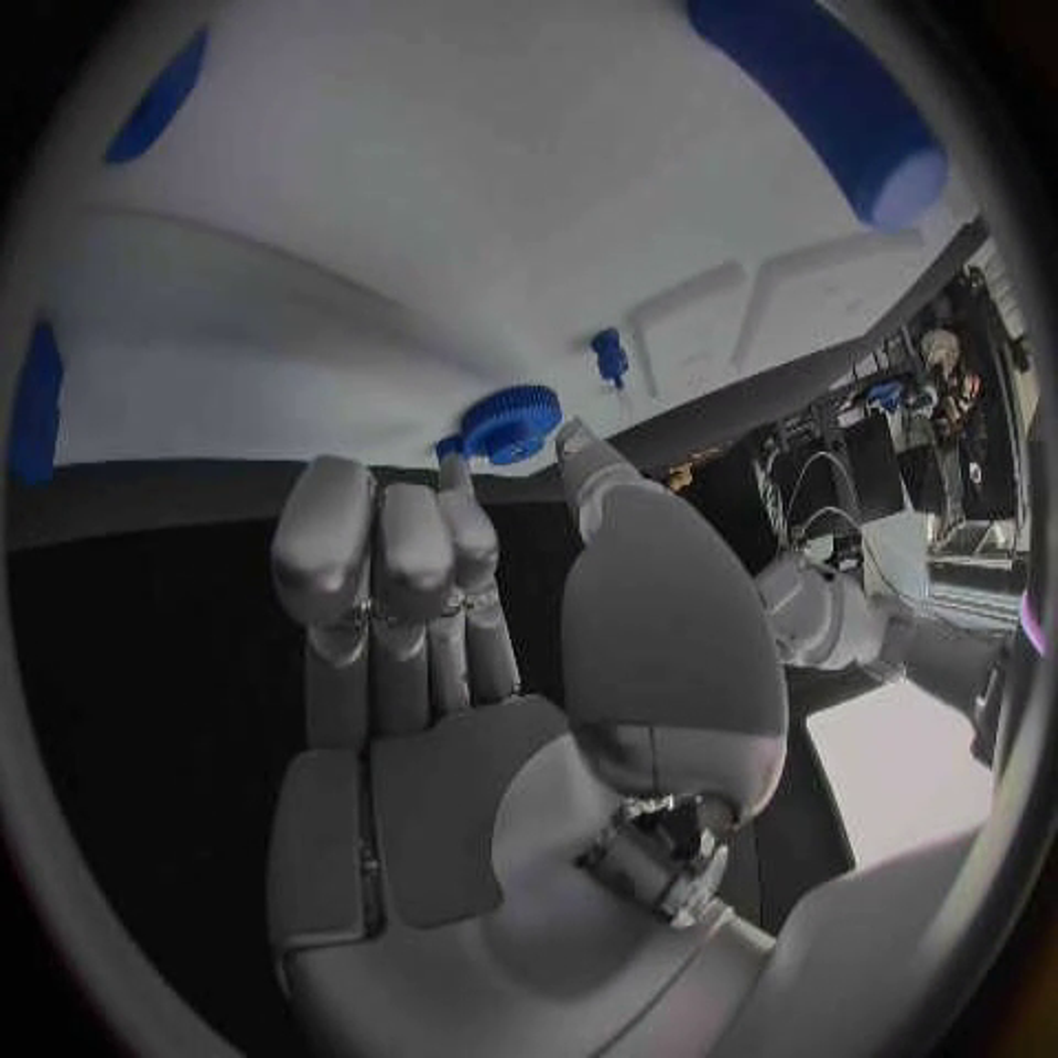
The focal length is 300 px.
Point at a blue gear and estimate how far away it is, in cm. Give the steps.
Position in the image: (512, 424)
Edge pixels: (463, 441), (560, 409)
Apparent size = √((560 - 463)² + (441 - 409)²) = 102 px
Actual size ≈ 5.5 cm
Distance = focal length × actual size / apparent size = 300 × 5.5 / 102 = 16.2 cm
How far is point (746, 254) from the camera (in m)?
0.078
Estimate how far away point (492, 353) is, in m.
0.114
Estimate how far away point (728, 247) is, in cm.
7.6
